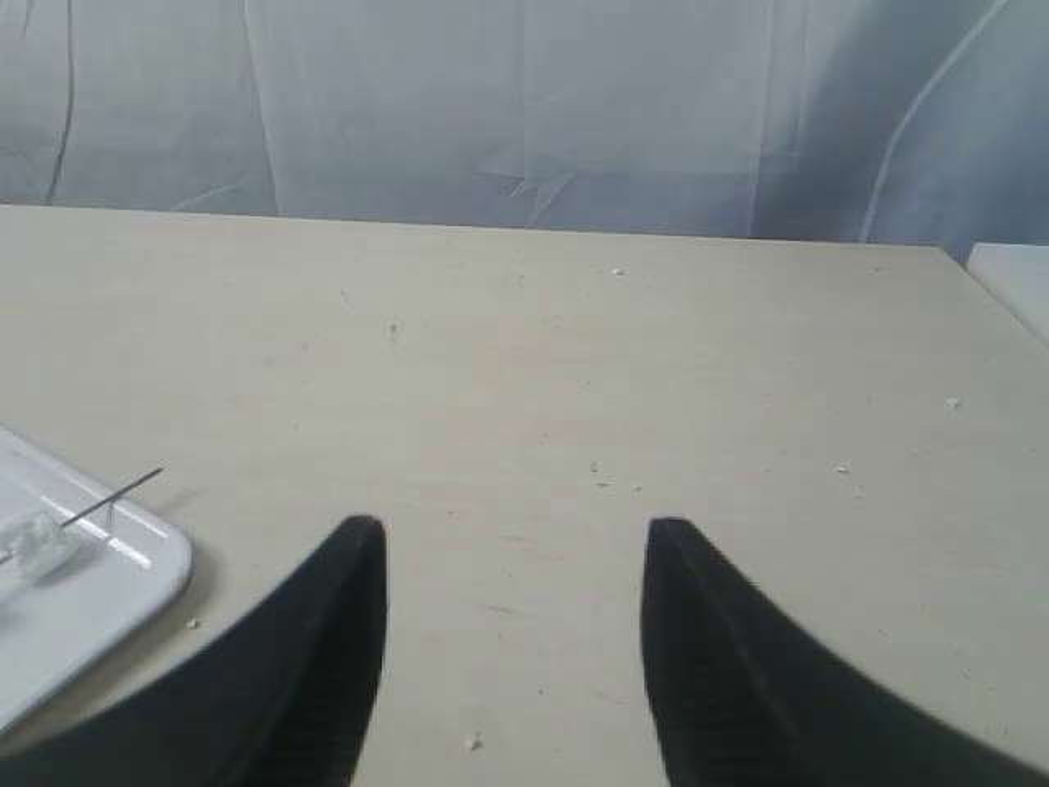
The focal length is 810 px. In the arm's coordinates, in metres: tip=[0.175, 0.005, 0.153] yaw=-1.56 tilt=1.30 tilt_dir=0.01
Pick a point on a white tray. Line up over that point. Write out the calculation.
White tray: at (59, 622)
Where the gripper would land: below the image
Offset right in the image ≈ -0.178 m
Offset up in the image ≈ 0.122 m
Image right, in the arm's axes = (cos(yaw), sin(yaw)) = (cos(-1.56), sin(-1.56)) = (0.011, -1.000)
Image up, in the arm's axes = (-sin(yaw), cos(yaw)) = (1.000, 0.011)
Move = offset right × image right + offset up × image up = -0.178 × (0.011, -1.000) + 0.122 × (1.000, 0.011) = (0.120, 0.179) m
New position = tip + move = (0.175, 0.005) + (0.120, 0.179) = (0.295, 0.184) m
Length of the move = √(0.120² + 0.179²) = 0.216 m
Already lined up (within 0.02 m)? 0.216 ≥ 0.02, so no
